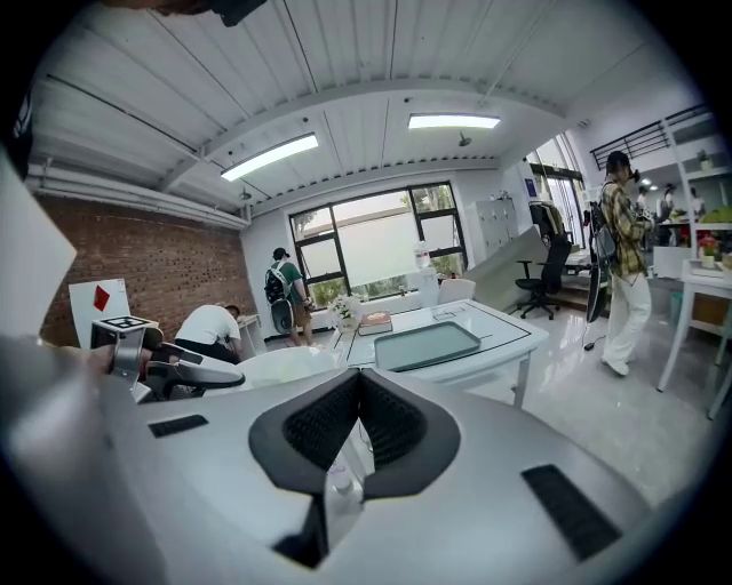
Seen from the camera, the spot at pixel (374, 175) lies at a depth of 3.0 m.
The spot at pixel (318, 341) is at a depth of 3.0 m.
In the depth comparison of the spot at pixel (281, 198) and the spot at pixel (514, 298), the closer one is the spot at pixel (514, 298).
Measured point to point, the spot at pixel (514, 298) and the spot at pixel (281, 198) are 4.6 m apart.
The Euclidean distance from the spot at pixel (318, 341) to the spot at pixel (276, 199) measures 2.9 m.
